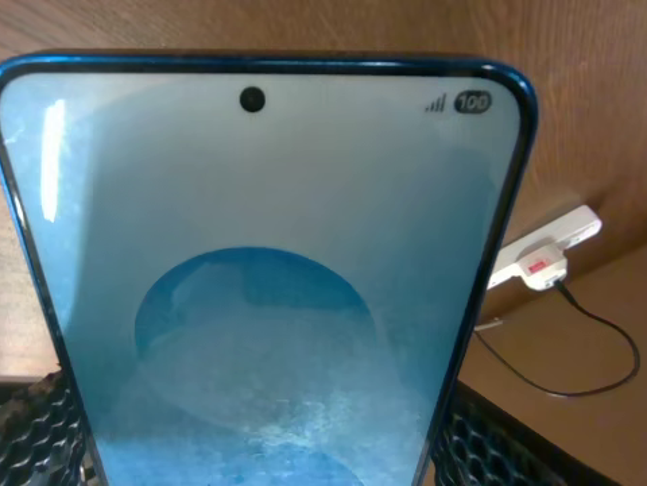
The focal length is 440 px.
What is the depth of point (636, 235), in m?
0.716
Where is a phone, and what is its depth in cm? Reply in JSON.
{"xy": [260, 200], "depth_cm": 6.7}
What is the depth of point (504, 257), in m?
0.549
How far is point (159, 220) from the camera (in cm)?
6.9
